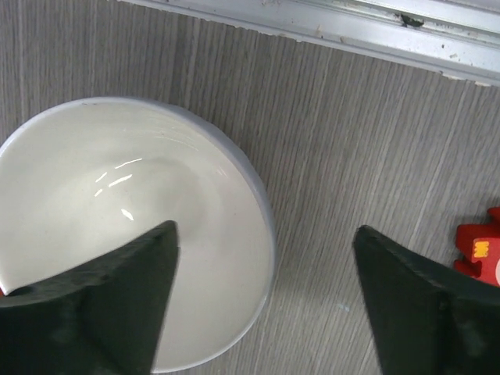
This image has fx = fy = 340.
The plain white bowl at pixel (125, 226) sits 8 cm from the gripper's fingertips.
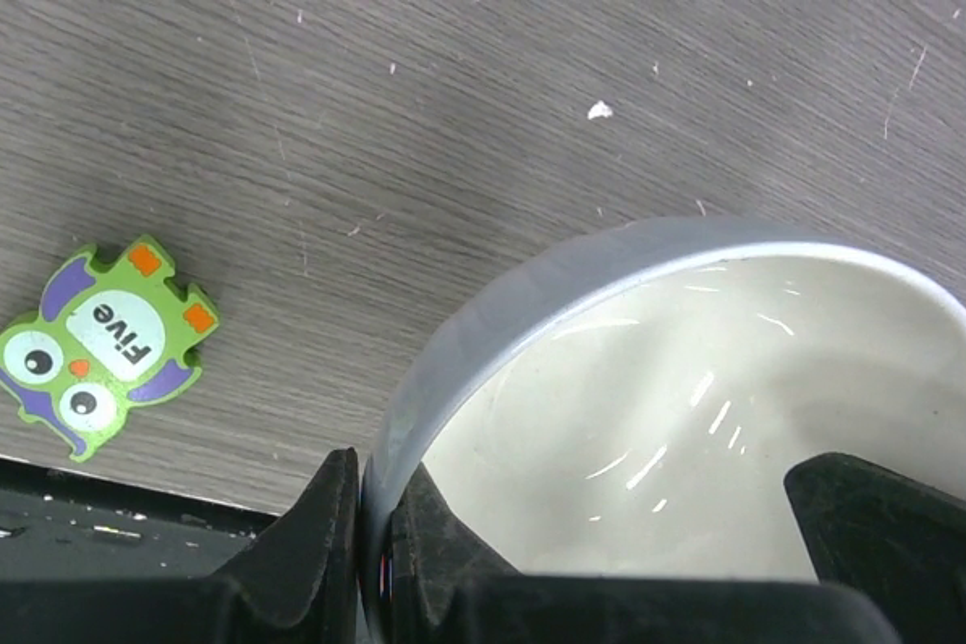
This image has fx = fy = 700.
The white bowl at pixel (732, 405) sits 9 cm from the gripper's fingertips.
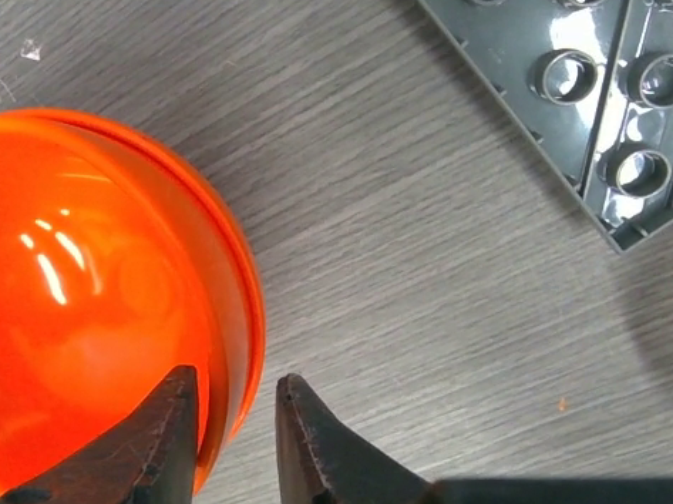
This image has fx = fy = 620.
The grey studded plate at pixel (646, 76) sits 13 cm from the gripper's fingertips.
